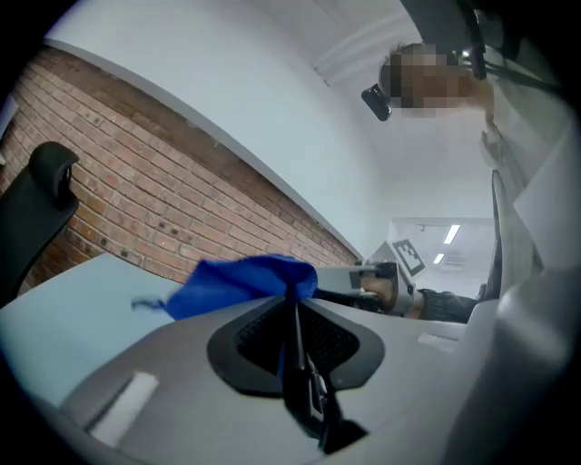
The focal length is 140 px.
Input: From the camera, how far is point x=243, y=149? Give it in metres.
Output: 0.567 m
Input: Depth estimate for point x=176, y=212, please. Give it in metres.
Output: 0.497 m
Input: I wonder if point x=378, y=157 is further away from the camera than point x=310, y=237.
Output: yes
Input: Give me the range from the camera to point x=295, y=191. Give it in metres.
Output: 0.763 m
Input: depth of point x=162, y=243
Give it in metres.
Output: 0.458 m
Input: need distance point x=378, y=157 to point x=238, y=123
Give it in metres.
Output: 2.189 m
